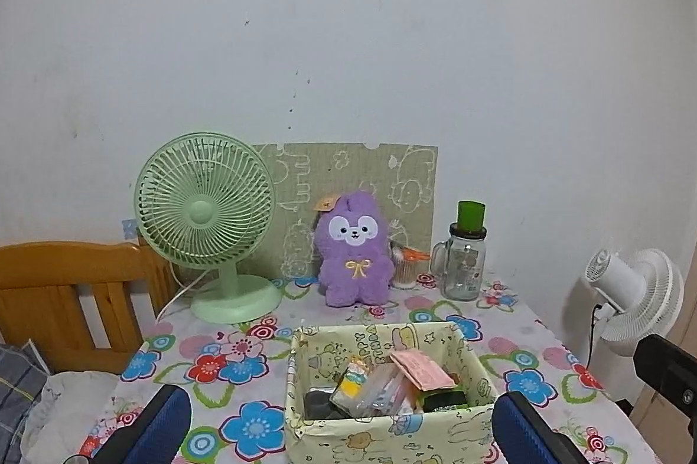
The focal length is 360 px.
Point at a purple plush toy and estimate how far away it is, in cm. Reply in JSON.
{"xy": [357, 270], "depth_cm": 64.4}
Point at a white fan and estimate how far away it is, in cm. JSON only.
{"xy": [642, 288], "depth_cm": 65.3}
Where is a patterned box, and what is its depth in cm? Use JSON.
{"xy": [336, 451], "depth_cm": 29.0}
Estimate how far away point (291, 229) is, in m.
0.74
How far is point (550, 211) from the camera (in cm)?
77.0
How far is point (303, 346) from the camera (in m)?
0.41
